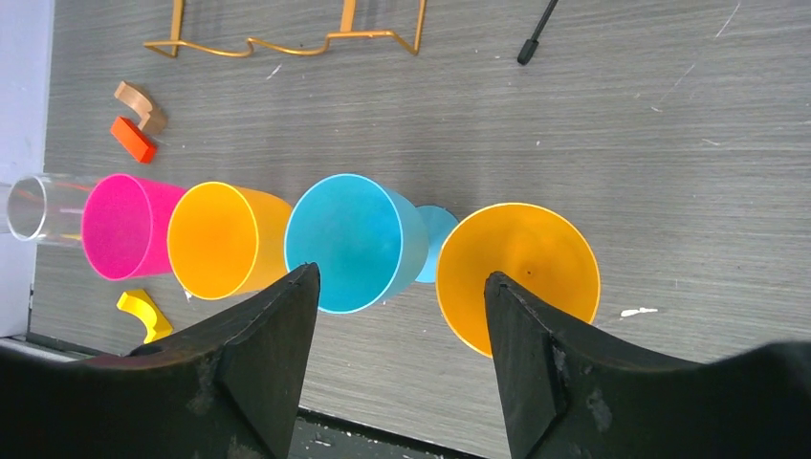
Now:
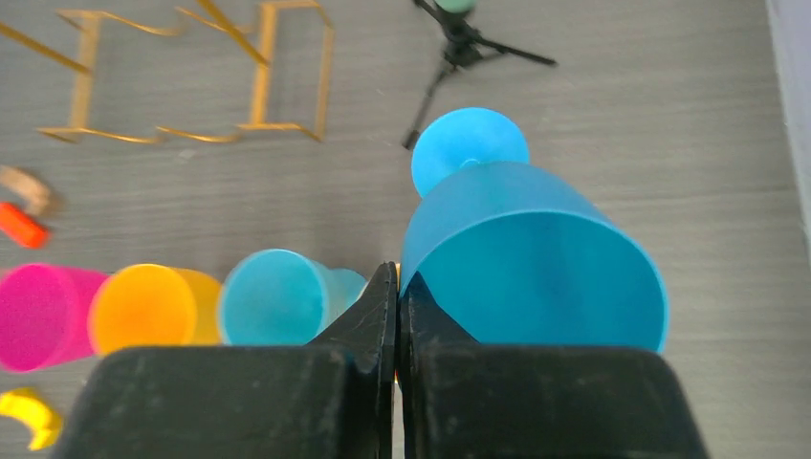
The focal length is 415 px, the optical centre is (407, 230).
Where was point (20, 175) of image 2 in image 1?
[132, 90]
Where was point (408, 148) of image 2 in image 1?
[523, 63]
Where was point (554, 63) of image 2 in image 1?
out of view
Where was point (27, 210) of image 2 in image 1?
[137, 126]
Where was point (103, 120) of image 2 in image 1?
[200, 34]
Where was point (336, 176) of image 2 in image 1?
[432, 96]
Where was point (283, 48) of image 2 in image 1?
out of view
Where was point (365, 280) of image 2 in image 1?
[456, 221]
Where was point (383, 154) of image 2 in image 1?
[491, 70]
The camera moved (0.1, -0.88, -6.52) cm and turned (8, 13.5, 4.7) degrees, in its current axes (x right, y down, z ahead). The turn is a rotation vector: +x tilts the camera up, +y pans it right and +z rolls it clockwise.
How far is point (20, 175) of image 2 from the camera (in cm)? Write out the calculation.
Match in image 1: (132, 90)
Lens distortion: small
Without the rotation = (132, 90) rotated by (-8, -13.5, -4.7) degrees = (-34, 160)
Parallax in x = -34 - 20 = -54 px
Pixels from centre = -34 - 407 = -441 px
Depth = (focal length × move right - pixels from centre × move ahead) / parallax = (415 × 0.1 - (-441) × (-6.52)) / (-54) = (41.5 - 2875.32) / (-54) = -2833.82 / (-54) = 52.5 cm
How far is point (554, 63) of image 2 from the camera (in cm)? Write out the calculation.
Match in image 1: out of view, so can't triangulate
Depth ≈ 45.9 cm
